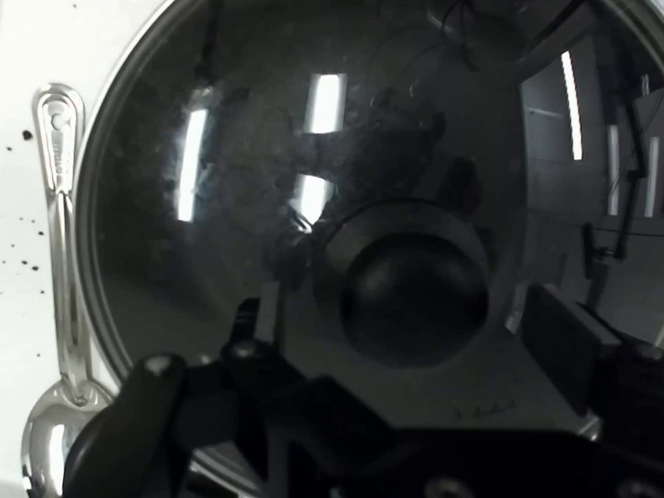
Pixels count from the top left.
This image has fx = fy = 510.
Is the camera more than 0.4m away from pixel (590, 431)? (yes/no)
no
